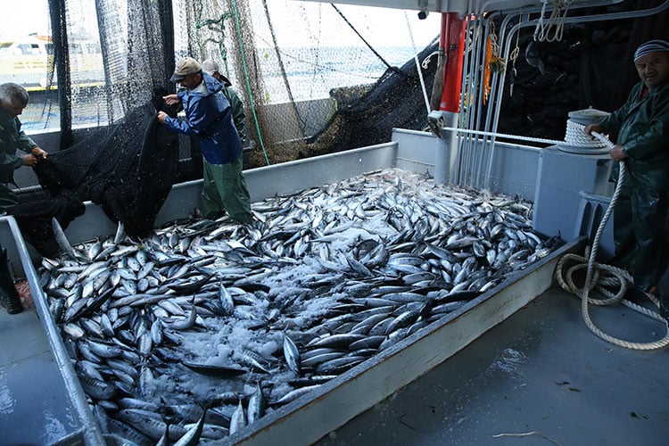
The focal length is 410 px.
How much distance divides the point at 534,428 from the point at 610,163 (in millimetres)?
2986

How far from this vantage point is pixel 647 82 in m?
3.28

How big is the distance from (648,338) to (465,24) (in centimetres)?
523

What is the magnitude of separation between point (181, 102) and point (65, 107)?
4.36ft

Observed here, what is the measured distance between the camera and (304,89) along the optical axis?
24.6ft

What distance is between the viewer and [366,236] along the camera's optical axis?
17.2 feet

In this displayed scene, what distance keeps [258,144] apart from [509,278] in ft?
16.4

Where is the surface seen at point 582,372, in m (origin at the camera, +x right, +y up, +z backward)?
(1.68, -1.01, -2.78)

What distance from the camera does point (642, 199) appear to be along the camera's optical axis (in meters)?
3.30

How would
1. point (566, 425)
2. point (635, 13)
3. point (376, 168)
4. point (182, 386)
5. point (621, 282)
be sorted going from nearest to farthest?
point (566, 425)
point (182, 386)
point (621, 282)
point (635, 13)
point (376, 168)

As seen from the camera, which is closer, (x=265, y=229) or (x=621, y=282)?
(x=621, y=282)

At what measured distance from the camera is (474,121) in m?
7.59

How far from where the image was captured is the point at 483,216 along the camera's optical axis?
5.70 metres

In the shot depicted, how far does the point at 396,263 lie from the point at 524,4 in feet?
13.0

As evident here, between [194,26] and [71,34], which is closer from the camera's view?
[71,34]

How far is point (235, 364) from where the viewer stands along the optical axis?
2990 millimetres

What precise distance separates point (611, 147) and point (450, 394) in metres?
2.54

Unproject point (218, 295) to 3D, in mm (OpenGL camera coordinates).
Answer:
(-1113, -695, -3926)

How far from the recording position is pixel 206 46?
6062 mm

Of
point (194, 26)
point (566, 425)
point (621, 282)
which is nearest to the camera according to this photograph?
point (566, 425)

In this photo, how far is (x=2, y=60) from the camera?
15.7ft

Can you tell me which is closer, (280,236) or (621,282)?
(621,282)

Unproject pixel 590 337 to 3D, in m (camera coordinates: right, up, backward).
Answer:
(1.95, -0.87, -3.13)
